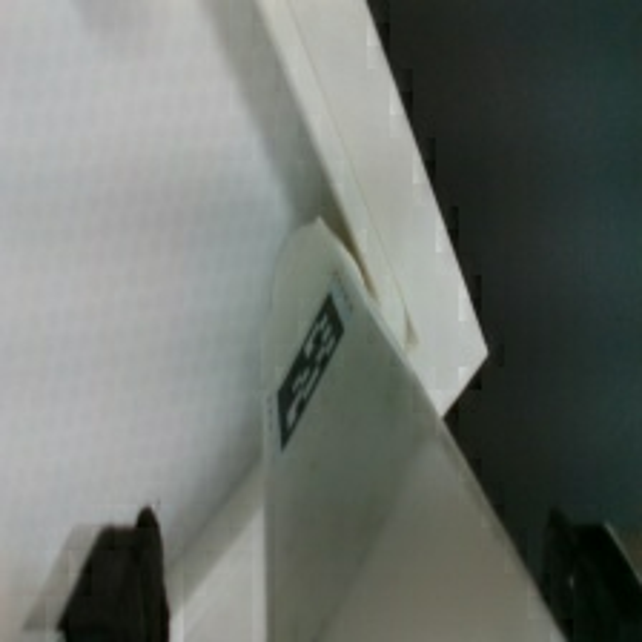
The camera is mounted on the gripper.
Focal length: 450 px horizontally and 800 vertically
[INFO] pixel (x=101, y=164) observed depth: 16.6 cm
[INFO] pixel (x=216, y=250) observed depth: 17.7 cm
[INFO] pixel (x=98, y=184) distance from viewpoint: 16.7 cm
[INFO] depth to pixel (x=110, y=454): 18.1 cm
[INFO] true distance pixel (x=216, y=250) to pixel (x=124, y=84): 4.6 cm
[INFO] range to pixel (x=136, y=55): 16.2 cm
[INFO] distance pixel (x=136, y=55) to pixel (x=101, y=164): 2.6 cm
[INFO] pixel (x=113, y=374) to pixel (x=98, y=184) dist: 4.1 cm
